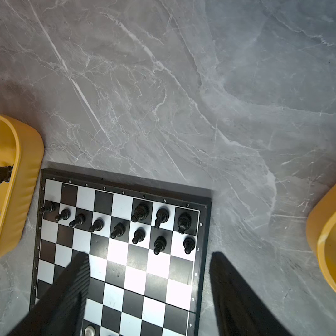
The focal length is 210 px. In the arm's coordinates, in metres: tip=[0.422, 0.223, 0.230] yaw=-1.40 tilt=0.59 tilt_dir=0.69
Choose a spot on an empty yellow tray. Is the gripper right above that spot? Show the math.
Empty yellow tray: at (323, 240)
Going straight down, the gripper lands at: (194, 186)
Error right in the image ≈ 0.125 m
Error up in the image ≈ -0.033 m
Image right, in the arm's axes = (cos(yaw), sin(yaw)) = (cos(-1.40), sin(-1.40)) = (0.170, -0.985)
Image up, in the arm's axes = (-sin(yaw), cos(yaw)) = (0.985, 0.170)
Move = error right × image right + error up × image up = 0.125 × (0.170, -0.985) + (-0.033) × (0.985, 0.170) = (-0.011, -0.129) m
Target = tip + move = (0.422, 0.223) + (-0.011, -0.129) = (0.411, 0.094) m
Distance to move = √((-0.011)² + (-0.129)²) = 0.129 m
Lined up (within 0.02 m)? 0.129 ≥ 0.02, so no
